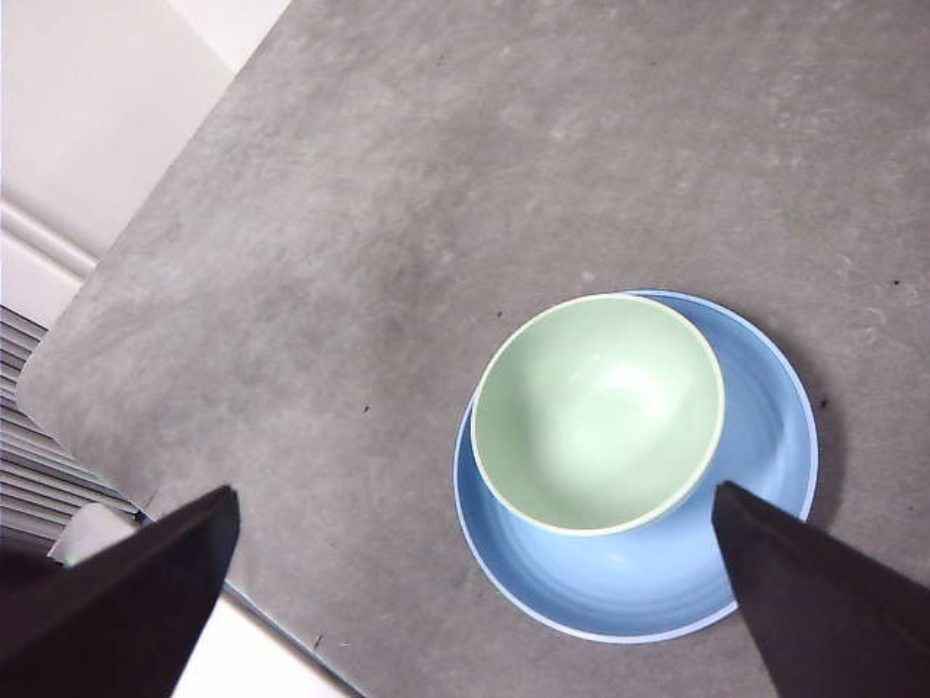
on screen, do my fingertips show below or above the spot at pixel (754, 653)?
above

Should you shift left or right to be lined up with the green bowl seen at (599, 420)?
right

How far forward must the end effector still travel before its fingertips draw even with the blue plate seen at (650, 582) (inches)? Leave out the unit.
6.7

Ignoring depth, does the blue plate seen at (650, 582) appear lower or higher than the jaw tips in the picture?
lower

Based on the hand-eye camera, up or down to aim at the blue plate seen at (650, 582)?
down

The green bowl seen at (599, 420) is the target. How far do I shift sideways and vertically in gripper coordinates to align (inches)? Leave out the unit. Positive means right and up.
(2.9, -4.4)

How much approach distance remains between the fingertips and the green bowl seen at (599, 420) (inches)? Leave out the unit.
9.8

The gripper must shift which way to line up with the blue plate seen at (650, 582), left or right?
right

